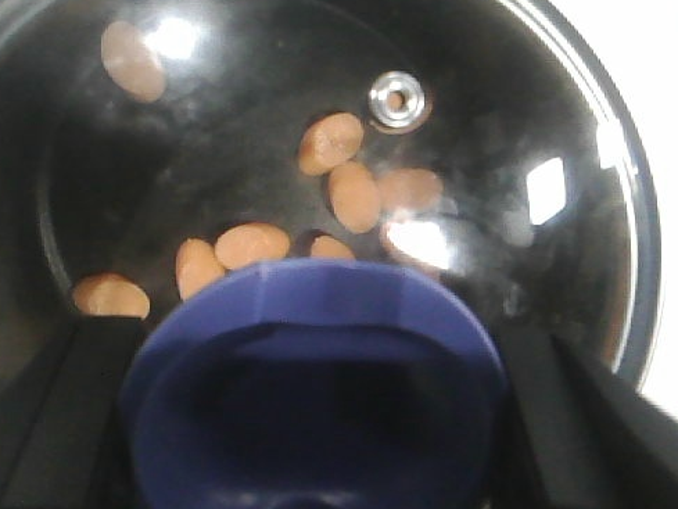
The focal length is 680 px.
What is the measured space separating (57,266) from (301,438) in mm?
167

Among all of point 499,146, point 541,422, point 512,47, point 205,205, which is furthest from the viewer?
point 205,205

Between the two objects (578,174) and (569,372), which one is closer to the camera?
(569,372)

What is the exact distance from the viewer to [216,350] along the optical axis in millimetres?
88

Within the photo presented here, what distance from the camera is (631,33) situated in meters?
0.262

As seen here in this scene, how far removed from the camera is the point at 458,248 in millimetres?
245

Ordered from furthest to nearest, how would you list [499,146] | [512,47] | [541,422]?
[499,146] → [512,47] → [541,422]

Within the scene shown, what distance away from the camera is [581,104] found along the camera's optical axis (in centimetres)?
17.1

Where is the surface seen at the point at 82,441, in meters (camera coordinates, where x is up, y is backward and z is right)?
(-0.022, -0.081, -0.030)

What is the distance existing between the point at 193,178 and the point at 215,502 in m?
0.162

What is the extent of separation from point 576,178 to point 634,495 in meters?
0.125

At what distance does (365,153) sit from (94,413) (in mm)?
176

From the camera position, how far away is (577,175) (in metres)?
0.190

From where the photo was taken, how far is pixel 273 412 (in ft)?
0.303

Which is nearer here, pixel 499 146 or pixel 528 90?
pixel 528 90

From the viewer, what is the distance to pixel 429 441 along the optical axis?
95 millimetres

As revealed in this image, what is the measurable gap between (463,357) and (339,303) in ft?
0.059

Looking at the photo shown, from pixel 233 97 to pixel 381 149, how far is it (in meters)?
0.057

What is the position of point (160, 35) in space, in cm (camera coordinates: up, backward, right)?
(7.3, -22.0, -5.9)

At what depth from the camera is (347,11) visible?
0.221 metres

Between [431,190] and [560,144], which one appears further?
[431,190]

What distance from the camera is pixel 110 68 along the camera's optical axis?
220mm

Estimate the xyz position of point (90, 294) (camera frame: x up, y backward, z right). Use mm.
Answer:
(-14, -236, -87)
